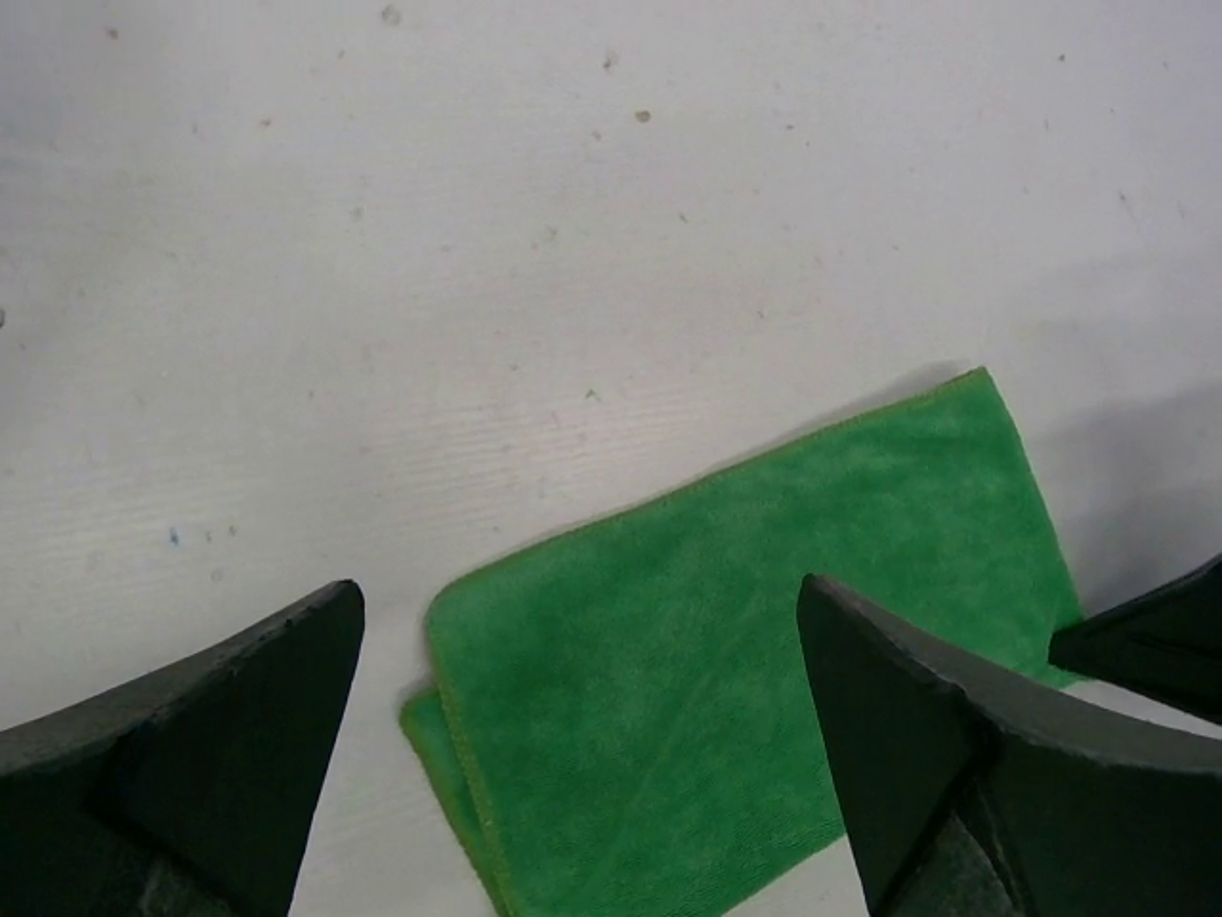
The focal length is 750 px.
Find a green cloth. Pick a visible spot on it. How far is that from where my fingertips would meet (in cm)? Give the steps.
Where the fingertips would meet: at (582, 588), depth ~ 14.8 cm
Green cloth: at (617, 740), depth ~ 27.9 cm
Ahead = object depth - fingertip depth = 27.9 - 14.8 = 13.1 cm
Right of the fingertips ~ 0.6 cm
Down from the fingertips ~ 7.9 cm
Total distance = sqrt(ahead**2 + right**2 + down**2) = sqrt(13.1**2 + 0.6**2 + 7.9**2) = 15.3 cm
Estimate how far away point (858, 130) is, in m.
0.353
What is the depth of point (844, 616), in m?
0.122
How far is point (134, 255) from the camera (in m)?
0.258
